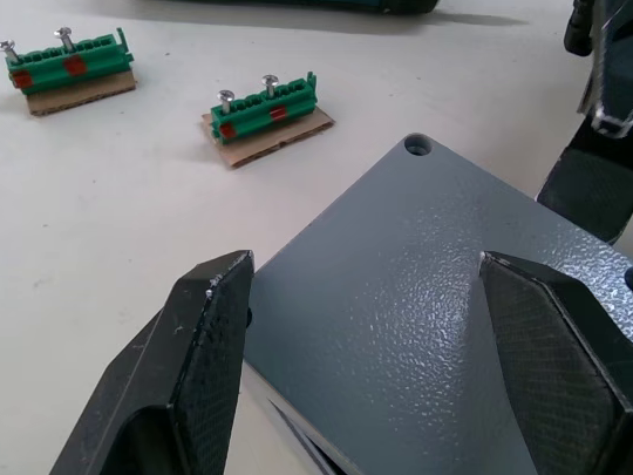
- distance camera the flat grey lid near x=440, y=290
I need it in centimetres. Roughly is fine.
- Around 10 centimetres.
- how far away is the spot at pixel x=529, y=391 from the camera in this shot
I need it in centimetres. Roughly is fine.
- I'd say 8 centimetres.
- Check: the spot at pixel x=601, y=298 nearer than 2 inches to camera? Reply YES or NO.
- NO
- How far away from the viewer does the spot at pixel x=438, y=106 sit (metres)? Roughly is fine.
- Around 0.22 metres.
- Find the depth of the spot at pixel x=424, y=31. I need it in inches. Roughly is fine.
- The spot at pixel x=424, y=31 sits about 10 inches away.
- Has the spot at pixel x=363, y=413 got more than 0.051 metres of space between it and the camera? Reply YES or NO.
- YES
